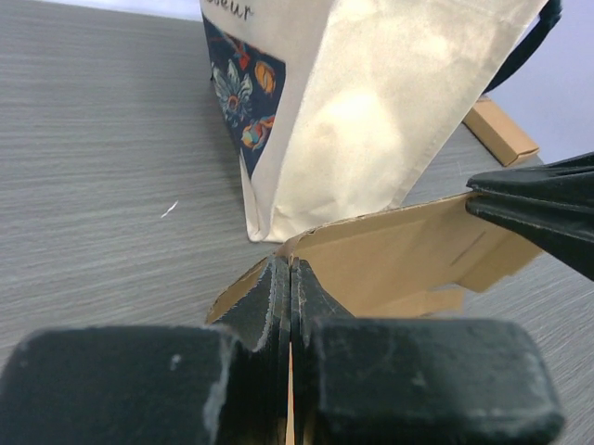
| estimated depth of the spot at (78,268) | 28 cm |
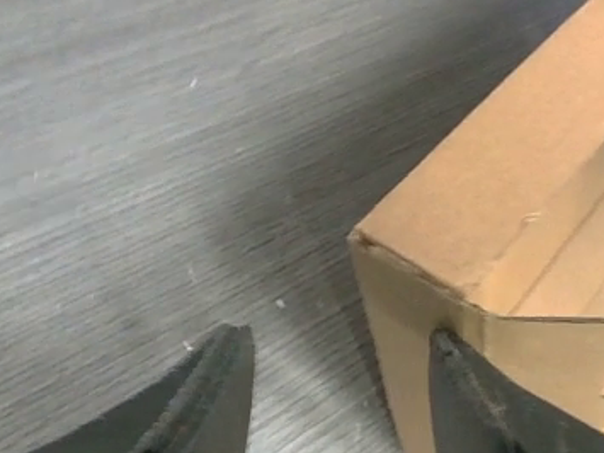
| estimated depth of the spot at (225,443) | 12 cm |
